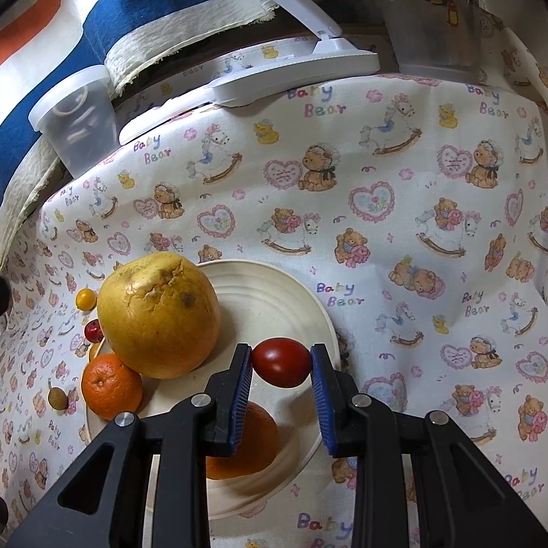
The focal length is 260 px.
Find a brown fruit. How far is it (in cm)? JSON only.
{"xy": [256, 452], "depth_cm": 9.5}
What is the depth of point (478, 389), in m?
0.126
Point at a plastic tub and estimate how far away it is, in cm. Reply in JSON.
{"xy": [85, 124], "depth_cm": 16.6}
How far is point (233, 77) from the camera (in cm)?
12.1
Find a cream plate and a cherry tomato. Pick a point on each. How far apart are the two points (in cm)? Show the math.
Cream plate: at (263, 303), depth ≈ 19.8 cm
Cherry tomato: at (282, 362), depth ≈ 10.7 cm
Gap across the image ≈ 2.3 cm
Depth gap = 19.8 - 10.7 = 9.1 cm
Distance = √(gap across the image² + depth gap²) = √(2.3² + 9.1²) = 9.4 cm
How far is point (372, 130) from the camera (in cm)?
14.6
